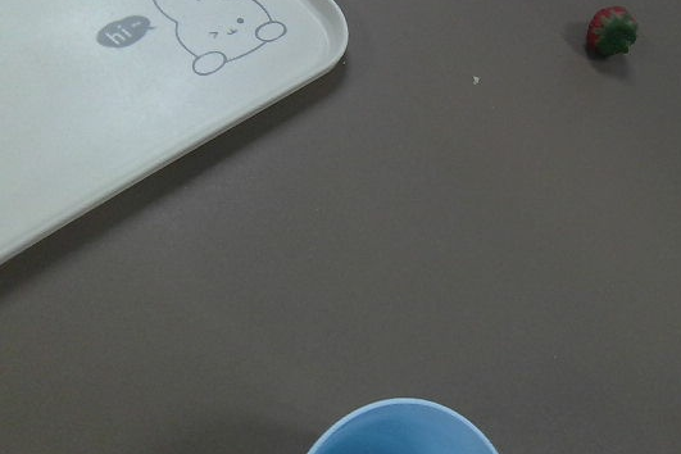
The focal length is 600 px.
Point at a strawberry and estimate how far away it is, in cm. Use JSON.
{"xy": [611, 30], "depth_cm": 39.0}
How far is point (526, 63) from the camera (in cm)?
38.8
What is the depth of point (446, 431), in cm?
20.7
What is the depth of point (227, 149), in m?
0.302
